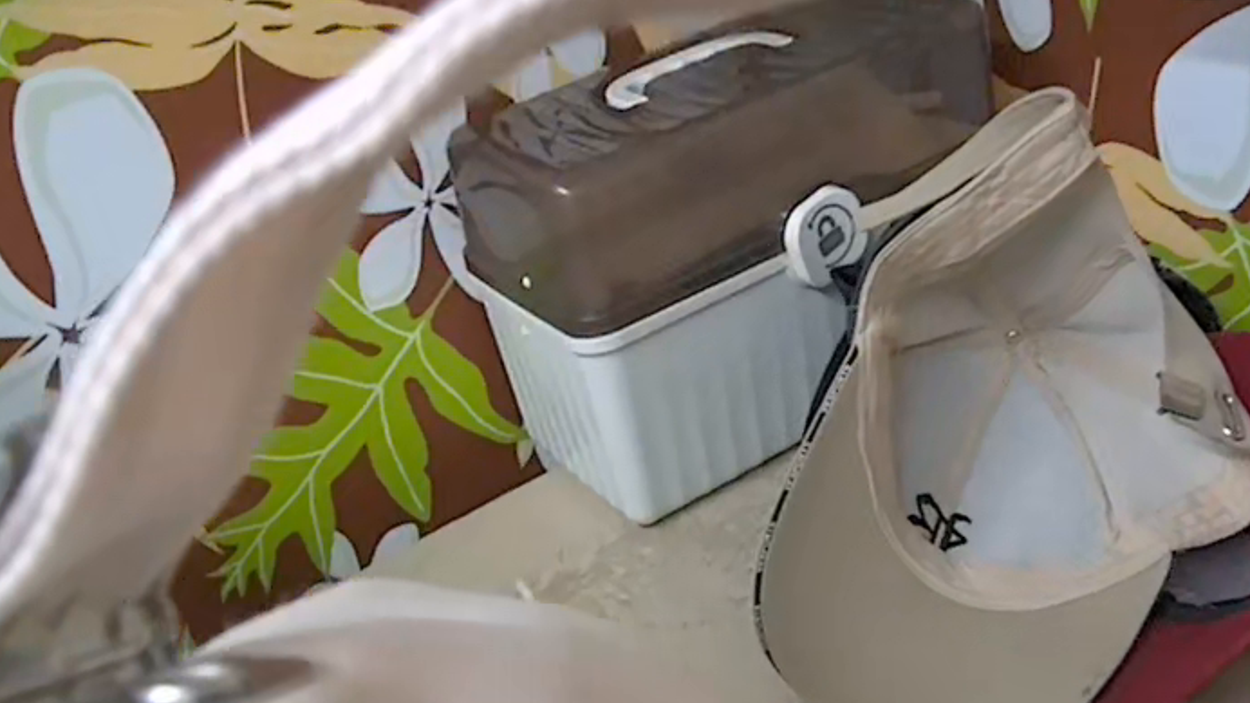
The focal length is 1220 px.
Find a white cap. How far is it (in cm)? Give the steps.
Position in the image: (1035, 445)
Edge pixels: (789, 683), (1157, 278)
Apparent span = √((1157 - 789)² + (683 - 278)²) = 547 px
Actual span ≈ 24.2 cm
Distance from the camera = focal length · actual span / apparent span = 1220 · 24.2 / 547 = 54.0 cm
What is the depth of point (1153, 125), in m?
0.767
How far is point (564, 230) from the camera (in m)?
0.673
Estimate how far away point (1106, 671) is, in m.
0.545
